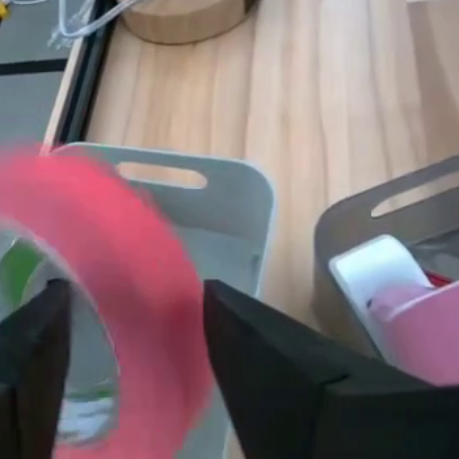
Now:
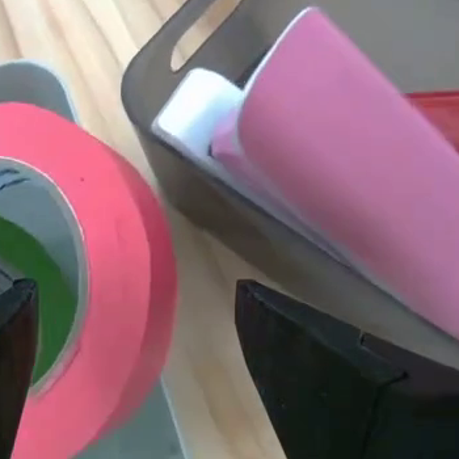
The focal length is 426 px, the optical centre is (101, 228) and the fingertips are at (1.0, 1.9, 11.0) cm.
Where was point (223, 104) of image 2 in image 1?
[397, 271]
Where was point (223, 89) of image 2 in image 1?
[401, 259]
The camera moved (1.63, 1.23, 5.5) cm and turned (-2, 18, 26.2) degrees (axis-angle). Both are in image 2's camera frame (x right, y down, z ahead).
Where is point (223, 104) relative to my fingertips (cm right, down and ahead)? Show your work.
Match in image 1: (397, 271)
Lens distortion: small
Without the rotation = (397, 271) rotated by (2, -18, -26.2) degrees = (221, 163)
Parallax in y = 163 - 104 = 59 px
Pixels from centre = 163 - 228 = -65 px
Depth = (focal length * move down - pixels from centre * move ahead) / parallax = (426 * 1.23 - (-65) * 5.5) / 59 = (523.98 - (-357.5)) / 59 = 881.48 / 59 = 14.9 cm
Right of the camera = (x - centre x) * depth / focal length = (223 - 101) * 14.9 / 426 = 4.3 cm
Down from the camera = (y - centre y) * depth / focal length = (104 - 228) * 14.9 / 426 = -4.3 cm
Offset = (right, down, depth) - fingertips = (4.3, -4.3, 14.9) - (1.0, 1.9, 11.0) = (3.3, -6.2, 3.9) cm
If I closed now, would that point be between the fingertips? no
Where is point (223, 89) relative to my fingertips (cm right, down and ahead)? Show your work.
Match in image 1: (401, 259)
Lens distortion: small
Without the rotation = (401, 259) rotated by (2, -18, -26.2) degrees = (220, 152)
Parallax in y = 152 - 89 = 63 px
Pixels from centre = 152 - 228 = -76 px
Depth = (focal length * move down - pixels from centre * move ahead) / parallax = (426 * 1.23 - (-76) * 5.5) / 63 = (523.98 - (-418)) / 63 = 941.98 / 63 = 15.0 cm
Right of the camera = (x - centre x) * depth / focal length = (223 - 101) * 15.0 / 426 = 4.3 cm
Down from the camera = (y - centre y) * depth / focal length = (89 - 228) * 15.0 / 426 = -4.9 cm
Offset = (right, down, depth) - fingertips = (4.3, -4.9, 15.0) - (1.0, 1.9, 11.0) = (3.3, -6.8, 4.0) cm
If I closed now, would that point be between the fingertips? no
